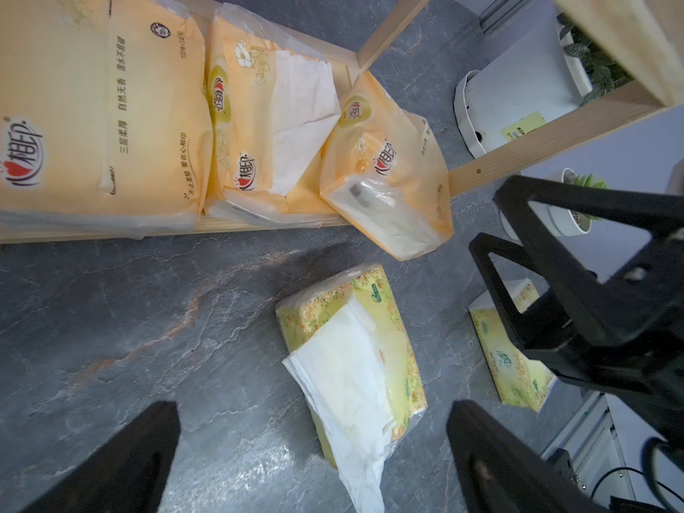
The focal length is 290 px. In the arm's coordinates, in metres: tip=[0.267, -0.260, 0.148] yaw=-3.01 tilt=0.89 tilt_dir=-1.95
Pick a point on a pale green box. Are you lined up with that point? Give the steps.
Pale green box: pixel (356, 355)
Where the gripper would land if lowered vertically: (210, 376)
Offset right in the picture: about 0.088 m
Offset up in the picture: about 0.013 m
Picture right, in the arm's axes = (cos(yaw), sin(yaw)) = (cos(-3.01), sin(-3.01)) = (-0.991, -0.131)
Picture up, in the arm's axes = (-sin(yaw), cos(yaw)) = (0.131, -0.991)
Move = offset right * picture right + offset up * picture up = 0.088 * (-0.991, -0.131) + 0.013 * (0.131, -0.991) = (-0.086, -0.024) m
Target = tip + move = (0.267, -0.260) + (-0.086, -0.024) = (0.181, -0.284) m
Length of the move = sqrt((-0.086)^2 + (-0.024)^2) = 0.089 m
Lined up (within 0.02 m)? 0.089 >= 0.02, so no
